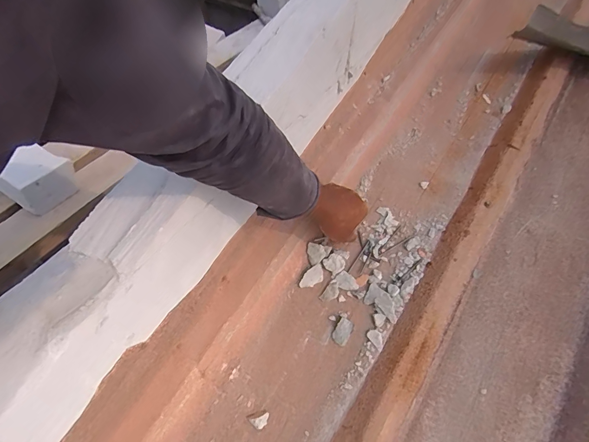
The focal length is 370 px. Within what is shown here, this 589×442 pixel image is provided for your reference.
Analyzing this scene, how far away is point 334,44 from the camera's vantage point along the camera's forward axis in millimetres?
624

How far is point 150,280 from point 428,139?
0.640 meters

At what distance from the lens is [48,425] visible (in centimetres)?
40.2

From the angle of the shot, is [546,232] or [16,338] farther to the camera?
[546,232]

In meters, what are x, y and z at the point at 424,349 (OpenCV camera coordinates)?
(0.203, 0.200, 0.578)

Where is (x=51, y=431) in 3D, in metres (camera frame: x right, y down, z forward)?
(-0.268, 0.232, 0.408)

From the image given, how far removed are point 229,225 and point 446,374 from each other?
410mm

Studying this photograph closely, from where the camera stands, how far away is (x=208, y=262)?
559mm

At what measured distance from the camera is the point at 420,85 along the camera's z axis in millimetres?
861

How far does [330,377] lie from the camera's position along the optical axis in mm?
593

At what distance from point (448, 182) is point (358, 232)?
8.80 inches

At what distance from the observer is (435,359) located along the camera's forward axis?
0.578 m

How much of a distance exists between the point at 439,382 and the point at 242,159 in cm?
46.3

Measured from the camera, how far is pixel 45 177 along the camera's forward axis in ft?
2.683

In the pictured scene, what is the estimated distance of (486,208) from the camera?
683mm

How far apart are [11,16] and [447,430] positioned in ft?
2.139

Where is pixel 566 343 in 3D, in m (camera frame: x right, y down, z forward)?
(0.430, 0.194, 0.585)

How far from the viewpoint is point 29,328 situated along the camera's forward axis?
38.0cm

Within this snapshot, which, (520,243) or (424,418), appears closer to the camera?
(424,418)

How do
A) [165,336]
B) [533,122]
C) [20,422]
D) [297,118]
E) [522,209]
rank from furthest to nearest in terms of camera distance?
[533,122]
[522,209]
[297,118]
[165,336]
[20,422]

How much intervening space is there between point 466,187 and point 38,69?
722 mm

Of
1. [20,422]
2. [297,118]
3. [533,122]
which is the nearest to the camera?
[20,422]

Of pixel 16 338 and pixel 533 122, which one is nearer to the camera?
pixel 16 338
